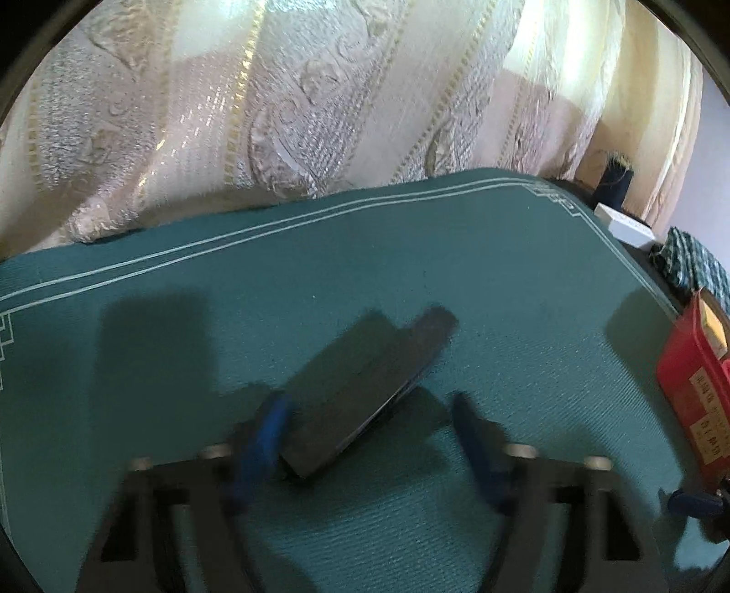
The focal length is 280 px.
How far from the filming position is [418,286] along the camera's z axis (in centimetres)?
17.7

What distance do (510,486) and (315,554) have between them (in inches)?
3.18

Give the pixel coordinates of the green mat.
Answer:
(411, 256)

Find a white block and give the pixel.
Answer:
[625, 226]

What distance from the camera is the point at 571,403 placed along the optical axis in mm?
127

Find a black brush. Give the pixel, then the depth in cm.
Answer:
[369,393], 10.6 cm

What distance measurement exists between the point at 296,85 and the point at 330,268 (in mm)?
128

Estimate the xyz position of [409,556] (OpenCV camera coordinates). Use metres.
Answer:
(0.017, 0.096, 0.084)

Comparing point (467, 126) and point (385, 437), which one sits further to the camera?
point (467, 126)

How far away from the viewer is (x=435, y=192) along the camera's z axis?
0.863 ft

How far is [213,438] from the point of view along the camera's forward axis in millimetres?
111

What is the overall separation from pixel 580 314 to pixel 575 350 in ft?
0.131

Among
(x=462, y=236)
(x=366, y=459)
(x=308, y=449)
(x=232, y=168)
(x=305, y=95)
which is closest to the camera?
(x=308, y=449)

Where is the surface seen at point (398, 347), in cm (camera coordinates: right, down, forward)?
(1.3, 1.2, 11.9)

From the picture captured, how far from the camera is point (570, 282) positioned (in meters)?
0.191

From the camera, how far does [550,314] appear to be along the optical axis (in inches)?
6.61

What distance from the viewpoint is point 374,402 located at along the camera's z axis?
10.4 centimetres

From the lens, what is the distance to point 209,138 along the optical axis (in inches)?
5.27

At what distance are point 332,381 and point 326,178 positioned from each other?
0.174 meters

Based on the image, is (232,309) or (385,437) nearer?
(385,437)
